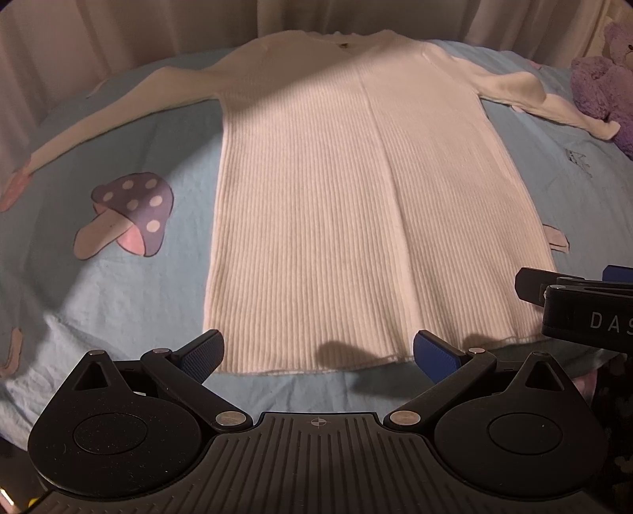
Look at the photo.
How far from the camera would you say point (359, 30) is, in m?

0.514

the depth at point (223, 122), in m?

0.333

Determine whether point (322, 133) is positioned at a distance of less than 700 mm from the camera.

Yes

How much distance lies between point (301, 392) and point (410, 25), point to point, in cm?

74.7

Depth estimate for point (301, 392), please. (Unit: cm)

20.1

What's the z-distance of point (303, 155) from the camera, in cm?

30.1

